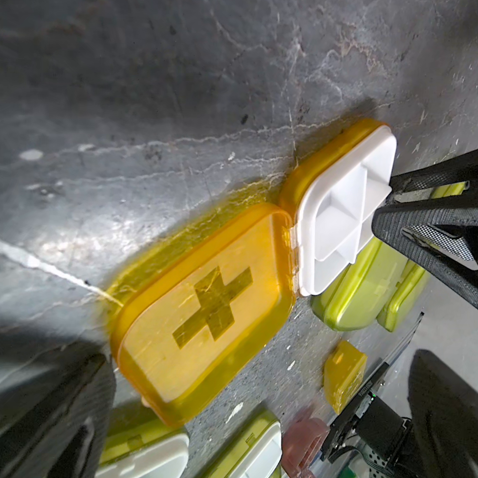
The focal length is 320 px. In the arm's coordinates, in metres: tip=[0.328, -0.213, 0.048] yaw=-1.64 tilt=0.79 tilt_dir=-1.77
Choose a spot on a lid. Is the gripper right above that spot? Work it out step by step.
Lid: at (203, 318)
Where the gripper would land: (201, 312)
Error right in the picture: about 0.000 m
Error up in the picture: about -0.003 m
Picture right, in the arm's axes = (cos(yaw), sin(yaw)) = (cos(-1.64), sin(-1.64)) = (-0.069, -0.998)
Picture up, in the arm's axes = (-sin(yaw), cos(yaw)) = (0.998, -0.069)
Move = error right * picture right + error up * picture up = 0.000 * (-0.069, -0.998) + (-0.003) * (0.998, -0.069) = (-0.003, 0.000) m
Goal = tip + move = (0.328, -0.213) + (-0.003, 0.000) = (0.325, -0.213) m
Distance to move = sqrt((-0.003)^2 + 0.000^2) = 0.003 m
Lined up (within 0.02 m)? 0.003 < 0.02, so yes
